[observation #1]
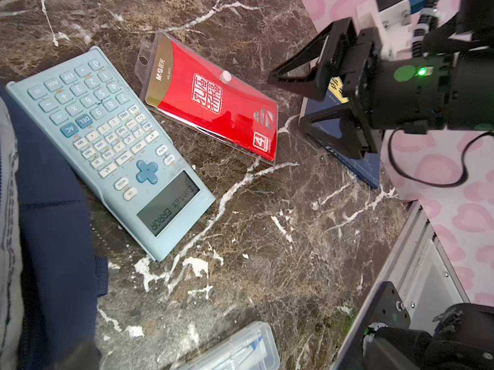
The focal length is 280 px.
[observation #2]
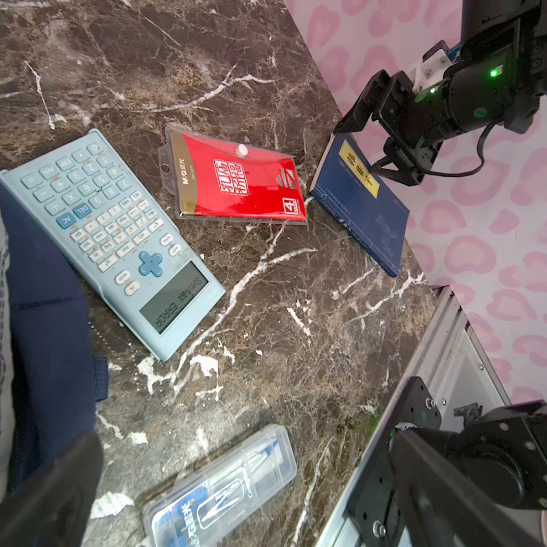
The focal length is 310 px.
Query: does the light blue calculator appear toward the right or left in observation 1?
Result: left
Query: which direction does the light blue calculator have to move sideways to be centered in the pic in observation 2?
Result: right
